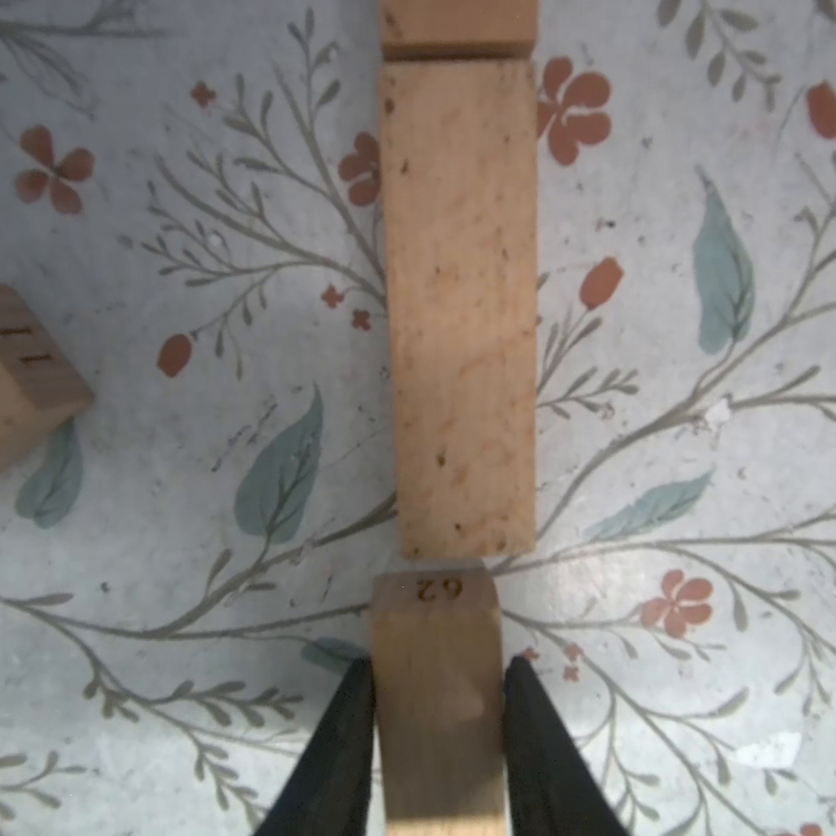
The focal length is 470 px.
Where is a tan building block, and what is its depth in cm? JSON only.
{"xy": [437, 710], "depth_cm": 8.3}
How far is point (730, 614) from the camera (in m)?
0.10
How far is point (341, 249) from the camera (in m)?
0.09
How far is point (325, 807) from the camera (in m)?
0.06
